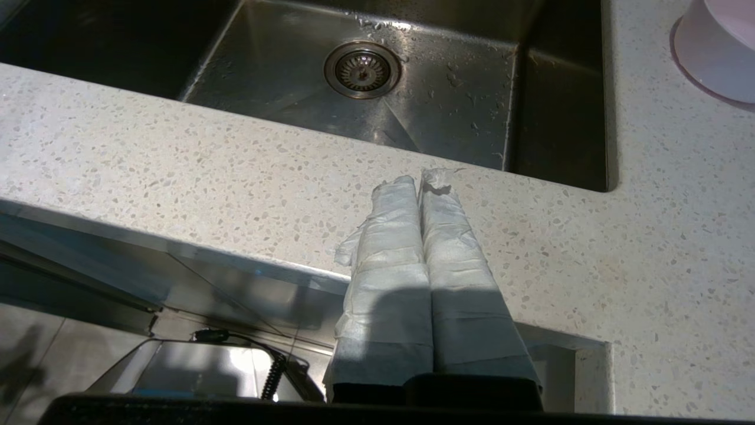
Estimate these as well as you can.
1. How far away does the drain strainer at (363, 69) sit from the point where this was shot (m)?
The distance between the lens and the drain strainer at (363, 69) is 0.593 metres.
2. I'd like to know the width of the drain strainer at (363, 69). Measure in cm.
The estimated width of the drain strainer at (363, 69) is 11.8 centimetres.
